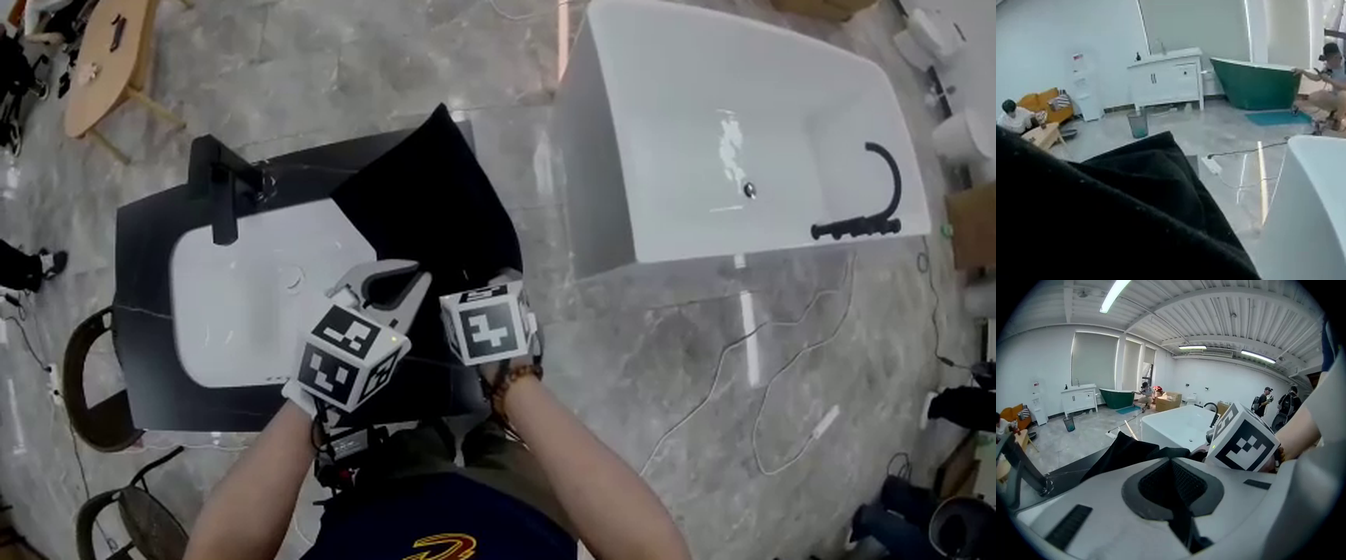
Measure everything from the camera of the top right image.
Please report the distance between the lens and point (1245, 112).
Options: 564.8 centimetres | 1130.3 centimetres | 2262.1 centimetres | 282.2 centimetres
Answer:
282.2 centimetres
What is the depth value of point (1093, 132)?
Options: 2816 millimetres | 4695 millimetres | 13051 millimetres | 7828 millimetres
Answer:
2816 millimetres
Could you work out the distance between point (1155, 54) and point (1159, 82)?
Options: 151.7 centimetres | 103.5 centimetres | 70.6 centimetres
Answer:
70.6 centimetres
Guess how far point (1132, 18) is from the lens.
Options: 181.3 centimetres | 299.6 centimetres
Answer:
299.6 centimetres
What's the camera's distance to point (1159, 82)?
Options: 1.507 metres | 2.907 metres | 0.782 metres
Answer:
2.907 metres
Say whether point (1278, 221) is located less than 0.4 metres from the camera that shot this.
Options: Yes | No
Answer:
No
